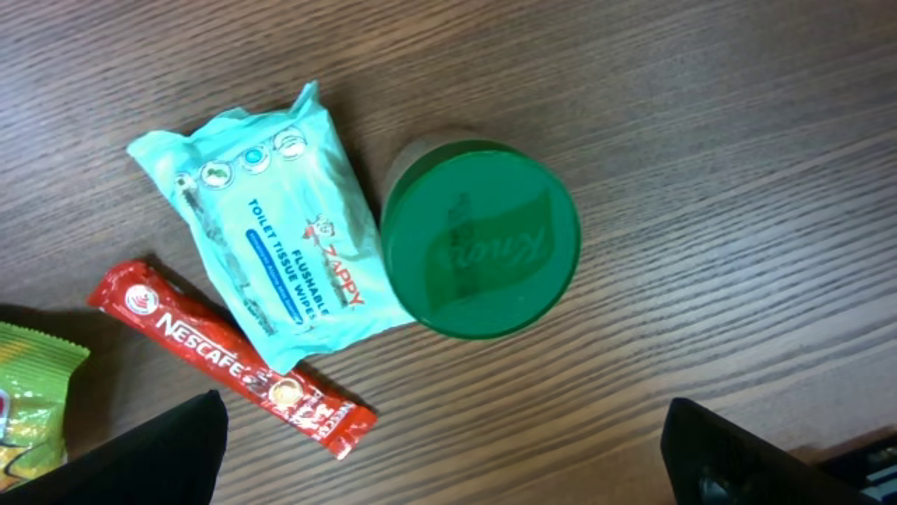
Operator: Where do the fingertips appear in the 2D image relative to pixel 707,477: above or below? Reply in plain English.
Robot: The fingertips appear above pixel 707,477 in the 2D image.
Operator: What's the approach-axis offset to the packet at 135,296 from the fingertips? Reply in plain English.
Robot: 0.112 m along the approach axis.
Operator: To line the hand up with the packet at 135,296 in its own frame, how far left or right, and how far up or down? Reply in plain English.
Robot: To line the gripper up with the packet at 135,296 in its own frame, it should move 0.147 m to the left and 0.037 m down.
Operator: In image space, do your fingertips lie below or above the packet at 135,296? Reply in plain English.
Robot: The fingertips appear below the packet at 135,296 in the image.
